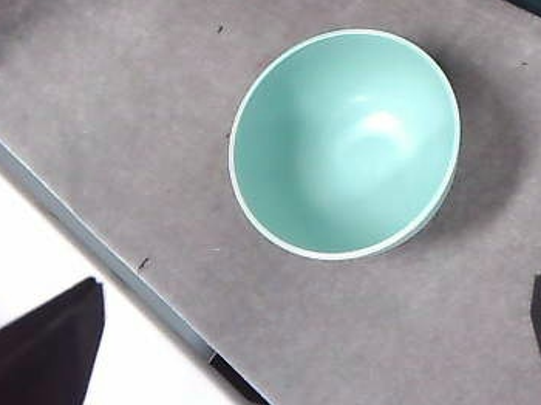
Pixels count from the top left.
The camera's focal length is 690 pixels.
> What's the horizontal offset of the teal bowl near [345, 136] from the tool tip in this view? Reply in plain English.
0.6 in right to line up with the teal bowl near [345, 136].
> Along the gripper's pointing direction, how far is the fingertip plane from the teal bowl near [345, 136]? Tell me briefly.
About 10.4 in, forward only.
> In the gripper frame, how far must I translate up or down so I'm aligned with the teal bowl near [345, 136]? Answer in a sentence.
The up/down offset of the teal bowl near [345, 136] from the tool axis, in the tool frame, is 2.9 in down.
